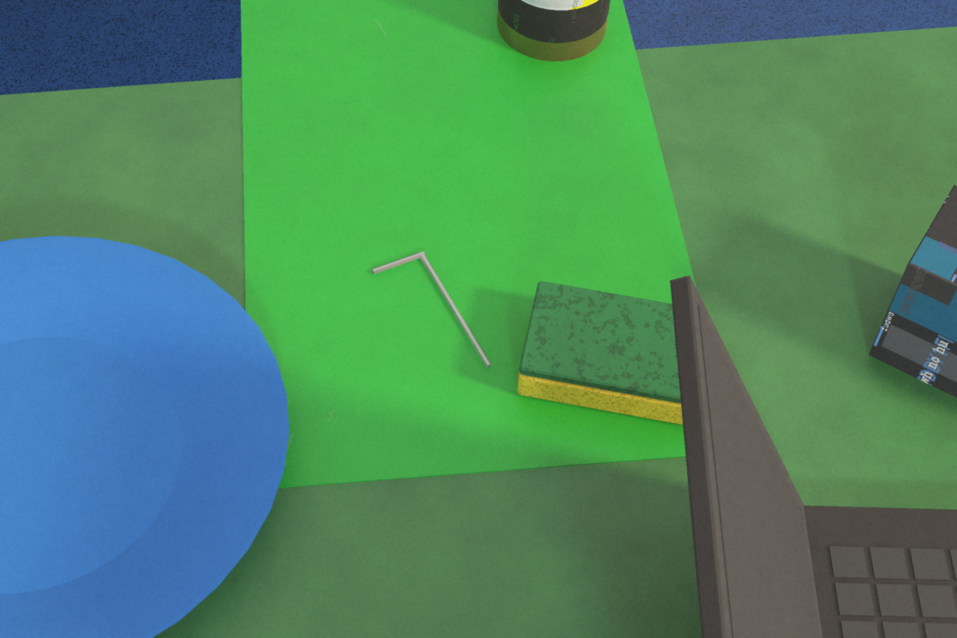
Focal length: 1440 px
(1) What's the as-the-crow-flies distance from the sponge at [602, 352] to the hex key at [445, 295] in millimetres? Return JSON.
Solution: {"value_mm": 97}
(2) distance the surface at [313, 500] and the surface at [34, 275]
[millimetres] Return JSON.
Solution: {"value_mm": 198}
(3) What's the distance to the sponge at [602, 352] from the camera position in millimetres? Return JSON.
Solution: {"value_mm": 723}
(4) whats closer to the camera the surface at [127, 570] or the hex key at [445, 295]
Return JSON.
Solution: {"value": "surface at [127, 570]"}
